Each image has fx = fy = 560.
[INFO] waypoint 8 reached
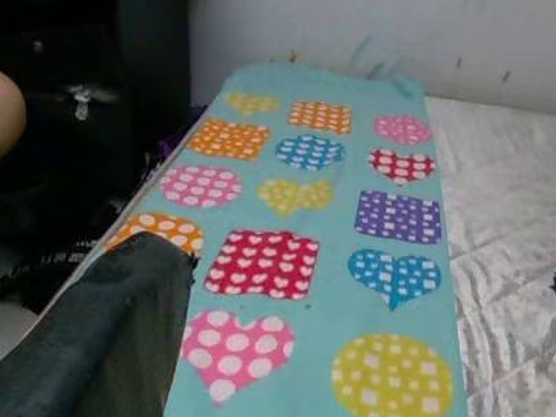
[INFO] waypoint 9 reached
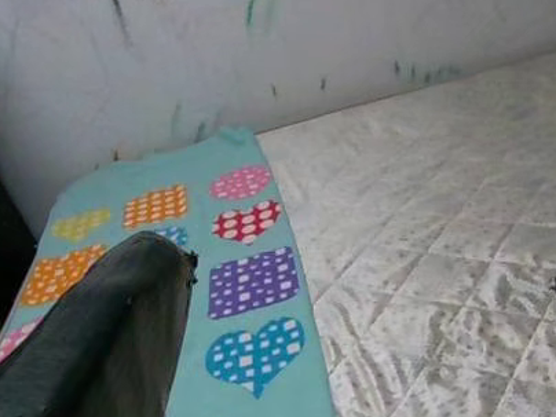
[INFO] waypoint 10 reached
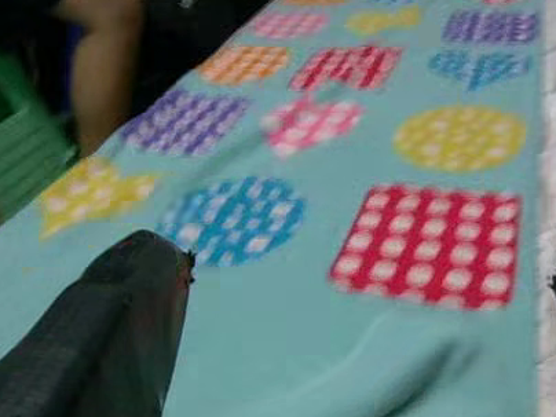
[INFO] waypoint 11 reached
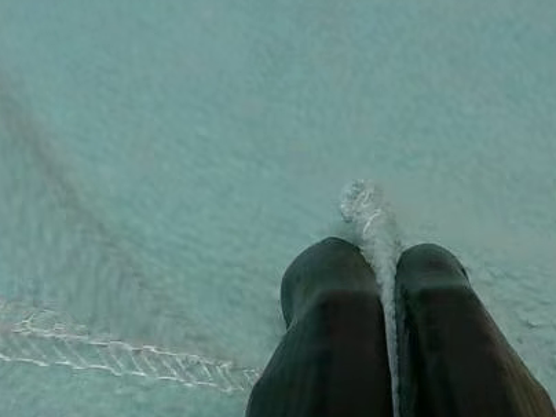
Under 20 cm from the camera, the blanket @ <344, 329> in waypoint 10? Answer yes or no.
No
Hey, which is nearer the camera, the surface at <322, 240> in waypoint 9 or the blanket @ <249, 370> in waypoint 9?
That's the blanket @ <249, 370> in waypoint 9.
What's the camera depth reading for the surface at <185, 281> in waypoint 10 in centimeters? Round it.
Estimated at 10 cm.
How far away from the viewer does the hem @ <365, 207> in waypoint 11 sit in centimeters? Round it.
Somewhere near 10 cm.
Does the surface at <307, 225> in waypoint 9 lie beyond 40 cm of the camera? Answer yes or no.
Yes
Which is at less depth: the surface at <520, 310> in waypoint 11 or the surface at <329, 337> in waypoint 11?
the surface at <329, 337> in waypoint 11
